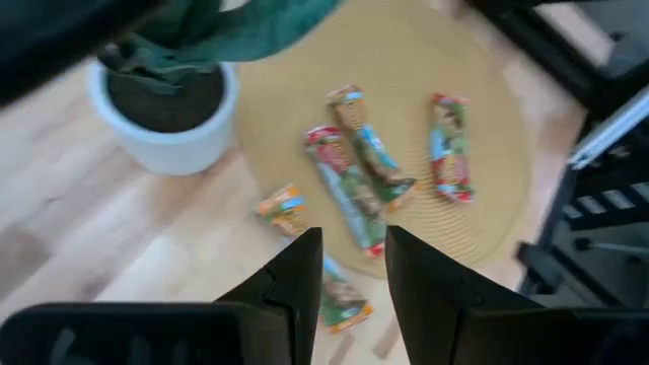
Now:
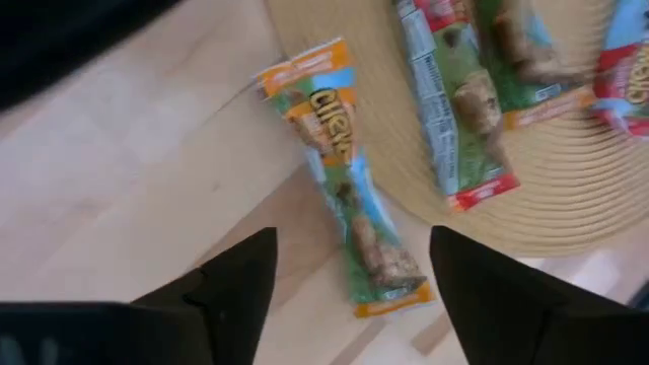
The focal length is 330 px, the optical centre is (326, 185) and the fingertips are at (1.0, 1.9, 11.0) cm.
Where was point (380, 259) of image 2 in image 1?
[335, 290]
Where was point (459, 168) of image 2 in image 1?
[366, 234]
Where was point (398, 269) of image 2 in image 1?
[347, 296]
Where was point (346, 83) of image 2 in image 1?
[299, 203]
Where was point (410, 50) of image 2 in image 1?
[327, 182]
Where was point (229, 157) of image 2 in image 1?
[246, 250]
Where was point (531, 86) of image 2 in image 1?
[393, 187]
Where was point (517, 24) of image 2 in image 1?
[374, 162]
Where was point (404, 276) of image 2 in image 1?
[352, 300]
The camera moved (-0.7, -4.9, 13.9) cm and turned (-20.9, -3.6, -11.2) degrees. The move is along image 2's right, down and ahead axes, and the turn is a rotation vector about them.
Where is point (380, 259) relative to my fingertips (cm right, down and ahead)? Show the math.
Same point in image 1: (335, 290)
Lens distortion: small
With the camera's turn undone = (335, 290) rotated by (20.9, 3.6, 11.2) degrees = (347, 169)
Shift in y = 169 - 259 = -90 px
Pixels from centre = 169 - 185 = -16 px
Depth = (focal length * move down - pixels from centre * move ahead) / shift = (330 * (-4.9) - (-16) * 13.9) / (-90) = (-1617 - (-222.4)) / (-90) = -1394.6 / (-90) = 15.5 cm
Right of the camera = (x - centre x) * depth / focal length = (380 - 326) * 15.5 / 330 = 2.5 cm
Down from the camera = (y - centre y) * depth / focal length = (259 - 185) * 15.5 / 330 = 3.5 cm
Offset = (right, down, depth) - fingertips = (2.5, 3.5, 15.5) - (1.0, 1.9, 11.0) = (1.5, 1.6, 4.5) cm
Is that point where the fingertips would close? no
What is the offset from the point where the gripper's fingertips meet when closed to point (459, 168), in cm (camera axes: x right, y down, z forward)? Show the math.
Same point in image 1: (366, 234)
Lens distortion: small
With the camera's turn undone = (366, 234) rotated by (20.9, 3.6, 11.2) degrees = (389, 122)
Shift in x = 389 - 459 = -70 px
Pixels from centre = 389 - 326 = 63 px
Depth = (focal length * move right - pixels from centre * move ahead) / shift = (330 * (-0.7) - 63 * 13.9) / (-70) = (-231 - 875.7) / (-70) = -1106.7 / (-70) = 15.8 cm
Right of the camera = (x - centre x) * depth / focal length = (459 - 326) * 15.8 / 330 = 6.4 cm
Down from the camera = (y - centre y) * depth / focal length = (168 - 185) * 15.8 / 330 = -0.8 cm
Offset = (right, down, depth) - fingertips = (6.4, -0.8, 15.8) - (1.0, 1.9, 11.0) = (5.4, -2.7, 4.8) cm
Is that point where the fingertips would close? no
